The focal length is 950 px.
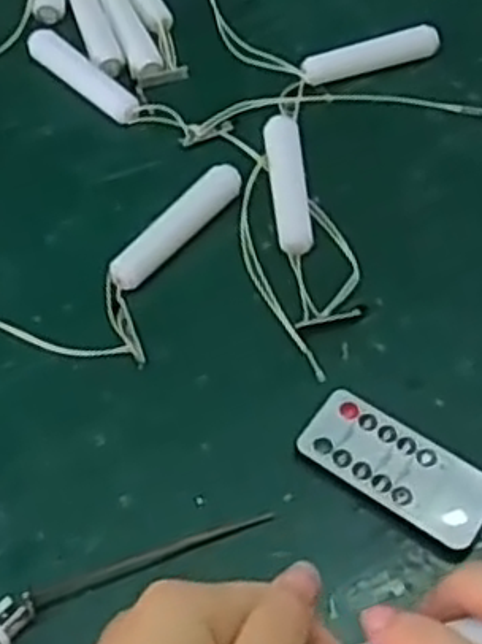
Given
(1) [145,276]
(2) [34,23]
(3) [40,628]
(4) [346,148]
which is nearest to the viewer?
(3) [40,628]

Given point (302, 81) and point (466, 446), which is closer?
point (466, 446)

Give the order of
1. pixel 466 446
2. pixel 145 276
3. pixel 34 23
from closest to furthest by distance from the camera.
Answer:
pixel 466 446 < pixel 145 276 < pixel 34 23

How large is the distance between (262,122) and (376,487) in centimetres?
23.2

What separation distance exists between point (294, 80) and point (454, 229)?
0.475 feet

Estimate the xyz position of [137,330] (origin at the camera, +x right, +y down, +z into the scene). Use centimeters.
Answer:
(-5.0, 0.4, 46.3)

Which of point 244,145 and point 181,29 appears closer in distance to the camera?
point 244,145

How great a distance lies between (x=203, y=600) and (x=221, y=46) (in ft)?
1.285

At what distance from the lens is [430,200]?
0.519 metres

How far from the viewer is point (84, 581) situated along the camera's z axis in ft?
1.311

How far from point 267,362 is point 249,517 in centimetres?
7.5

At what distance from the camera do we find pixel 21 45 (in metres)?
0.586

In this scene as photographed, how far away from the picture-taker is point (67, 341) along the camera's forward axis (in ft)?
1.523

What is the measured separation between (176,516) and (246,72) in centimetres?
28.9

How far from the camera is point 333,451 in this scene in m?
0.424

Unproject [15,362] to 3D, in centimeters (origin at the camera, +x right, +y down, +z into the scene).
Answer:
(-10.6, 1.8, 45.8)

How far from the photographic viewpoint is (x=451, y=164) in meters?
0.537

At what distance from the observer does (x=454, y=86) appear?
0.578 meters

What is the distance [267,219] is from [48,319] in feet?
0.411

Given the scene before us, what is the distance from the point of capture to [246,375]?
0.449 m

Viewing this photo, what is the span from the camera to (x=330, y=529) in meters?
0.411

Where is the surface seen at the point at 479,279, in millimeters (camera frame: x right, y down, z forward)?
(123, -22, 487)
